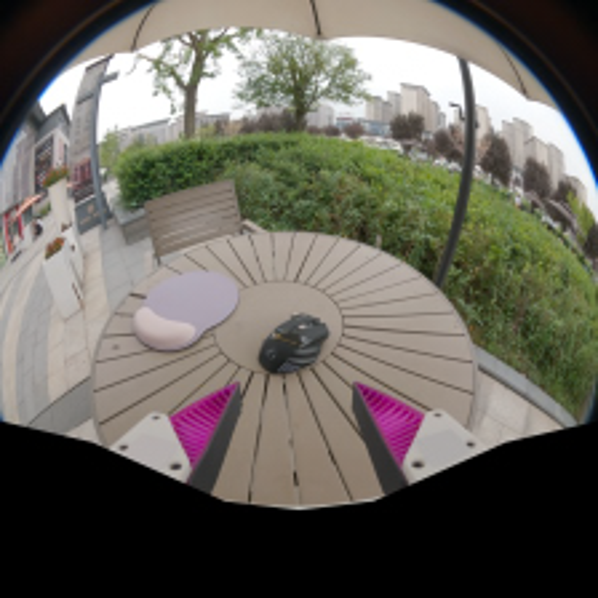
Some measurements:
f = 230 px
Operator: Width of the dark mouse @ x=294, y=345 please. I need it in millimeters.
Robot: approximately 80 mm
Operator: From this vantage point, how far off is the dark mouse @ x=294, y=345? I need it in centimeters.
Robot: approximately 35.5 cm
